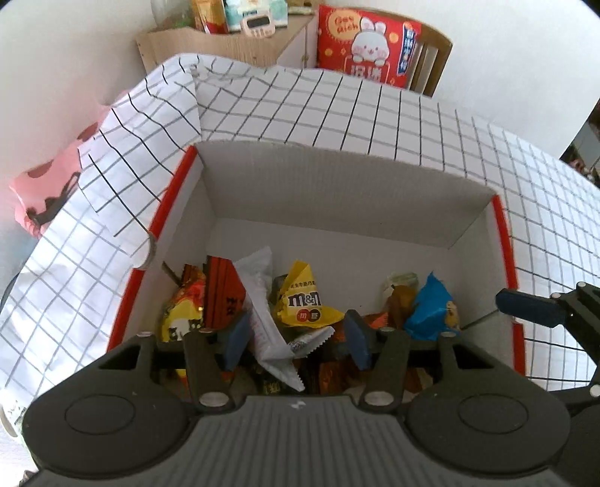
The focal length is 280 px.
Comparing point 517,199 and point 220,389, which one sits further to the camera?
point 517,199

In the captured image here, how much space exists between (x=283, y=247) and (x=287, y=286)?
3.13 inches

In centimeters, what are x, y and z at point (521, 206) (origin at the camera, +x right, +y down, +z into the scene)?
(35.1, -6.7, 33.1)

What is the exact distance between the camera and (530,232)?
0.31m

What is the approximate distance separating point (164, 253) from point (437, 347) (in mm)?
184

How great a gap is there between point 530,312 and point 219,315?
19.8 cm

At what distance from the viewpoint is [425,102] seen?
0.43 meters

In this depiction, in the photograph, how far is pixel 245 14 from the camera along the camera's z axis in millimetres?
488

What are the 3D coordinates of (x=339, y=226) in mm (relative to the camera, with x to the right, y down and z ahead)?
(45, -24, 292)

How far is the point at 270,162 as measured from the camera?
0.760 feet

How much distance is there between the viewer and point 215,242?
0.29 meters

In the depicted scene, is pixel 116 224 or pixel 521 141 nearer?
pixel 116 224

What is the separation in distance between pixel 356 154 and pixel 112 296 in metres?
0.29

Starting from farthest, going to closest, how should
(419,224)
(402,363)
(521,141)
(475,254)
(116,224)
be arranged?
(521,141), (116,224), (419,224), (475,254), (402,363)

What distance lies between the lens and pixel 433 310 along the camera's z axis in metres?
0.19

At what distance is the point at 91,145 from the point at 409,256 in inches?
19.24

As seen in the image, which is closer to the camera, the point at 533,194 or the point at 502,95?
the point at 533,194

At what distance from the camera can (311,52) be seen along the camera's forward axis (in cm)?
73.5

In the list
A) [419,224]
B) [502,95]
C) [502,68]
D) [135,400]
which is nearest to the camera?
[135,400]

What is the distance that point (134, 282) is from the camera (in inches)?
6.31

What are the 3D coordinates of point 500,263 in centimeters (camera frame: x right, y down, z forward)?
(16.6, 1.1, 18.4)

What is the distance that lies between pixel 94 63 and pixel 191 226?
0.50 m

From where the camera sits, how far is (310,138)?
14.72 inches
